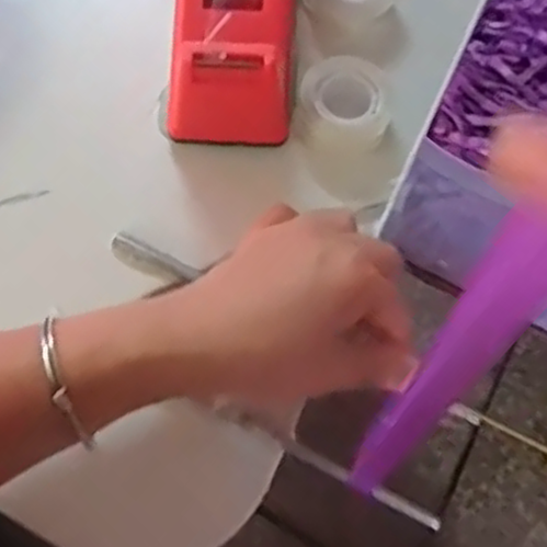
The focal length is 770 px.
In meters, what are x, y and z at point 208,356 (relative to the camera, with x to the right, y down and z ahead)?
(-0.025, 0.031, 0.297)

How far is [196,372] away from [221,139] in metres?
0.130

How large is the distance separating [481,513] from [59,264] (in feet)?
2.825

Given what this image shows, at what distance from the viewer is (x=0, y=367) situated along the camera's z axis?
0.273 meters

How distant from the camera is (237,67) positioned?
0.337 m

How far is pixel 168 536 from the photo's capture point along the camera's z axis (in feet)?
1.112

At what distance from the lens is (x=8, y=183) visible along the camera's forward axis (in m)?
0.379

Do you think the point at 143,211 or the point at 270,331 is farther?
the point at 143,211

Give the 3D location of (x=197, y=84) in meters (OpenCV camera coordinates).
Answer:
(-0.035, -0.087, 0.347)

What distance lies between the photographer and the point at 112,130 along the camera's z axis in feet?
1.292

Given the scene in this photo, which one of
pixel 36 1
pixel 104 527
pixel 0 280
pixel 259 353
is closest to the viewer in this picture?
pixel 259 353

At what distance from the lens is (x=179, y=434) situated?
1.147 feet

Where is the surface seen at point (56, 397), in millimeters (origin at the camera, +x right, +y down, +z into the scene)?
(-77, 44, 273)

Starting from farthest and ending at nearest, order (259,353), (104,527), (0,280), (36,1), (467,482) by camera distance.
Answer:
(467,482) → (36,1) → (0,280) → (104,527) → (259,353)

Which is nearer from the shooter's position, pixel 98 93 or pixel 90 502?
pixel 90 502

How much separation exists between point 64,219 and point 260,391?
135 millimetres

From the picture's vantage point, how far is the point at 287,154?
395 mm

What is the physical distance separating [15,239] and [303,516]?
0.760m

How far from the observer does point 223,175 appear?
0.394 meters

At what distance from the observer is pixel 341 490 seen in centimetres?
104.0

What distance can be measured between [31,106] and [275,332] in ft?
0.632

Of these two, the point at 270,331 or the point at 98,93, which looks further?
the point at 98,93

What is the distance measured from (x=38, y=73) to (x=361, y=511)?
0.791m
